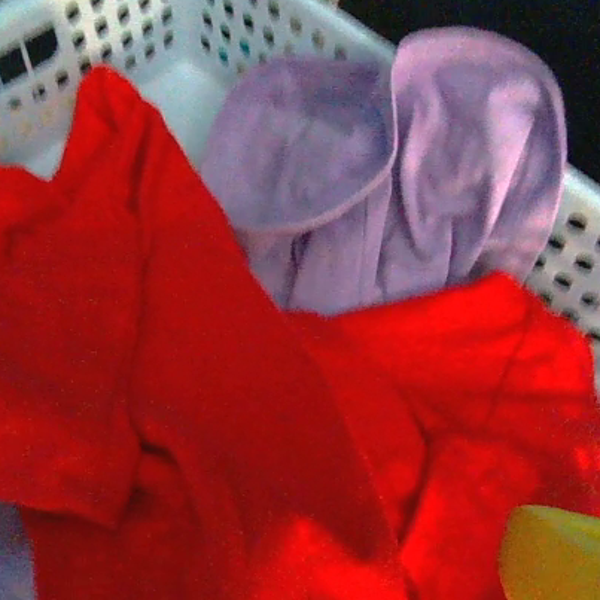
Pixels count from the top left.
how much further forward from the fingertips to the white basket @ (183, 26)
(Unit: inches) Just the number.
12
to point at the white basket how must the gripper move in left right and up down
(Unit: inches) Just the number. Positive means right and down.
[-1, -3]
